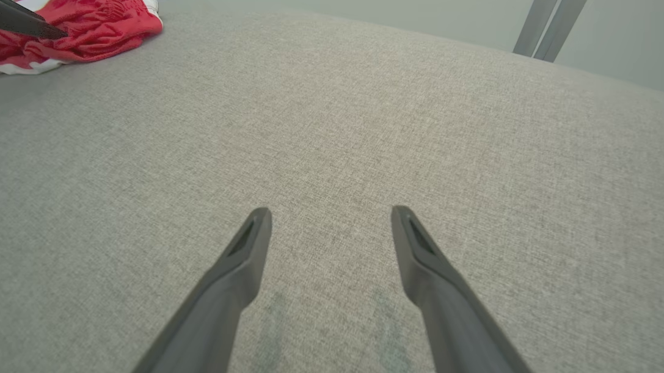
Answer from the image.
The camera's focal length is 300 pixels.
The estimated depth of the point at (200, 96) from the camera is 25.1 cm.
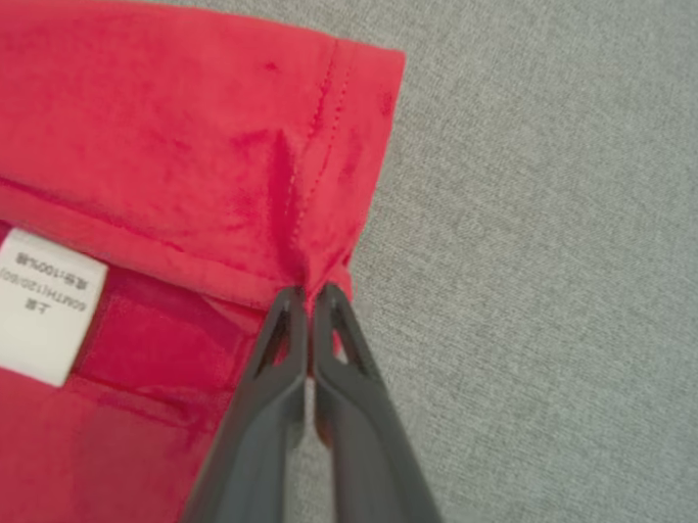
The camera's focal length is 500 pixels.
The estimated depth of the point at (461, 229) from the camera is 17.1 cm.
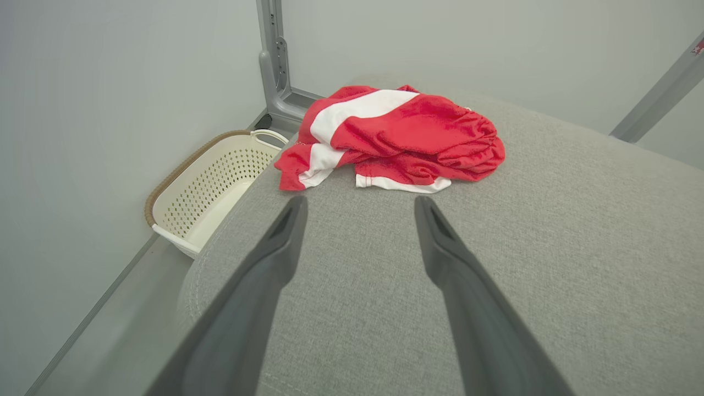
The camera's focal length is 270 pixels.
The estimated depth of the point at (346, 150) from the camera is 28.3 cm.
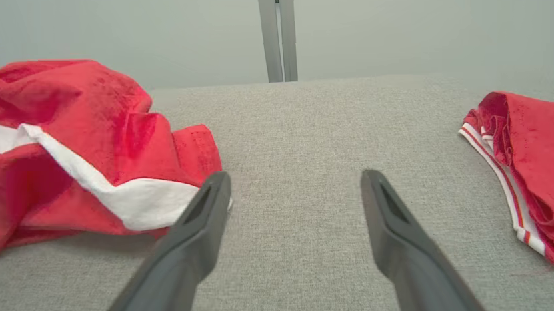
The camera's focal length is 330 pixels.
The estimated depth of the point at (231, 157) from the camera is 33.8 cm.
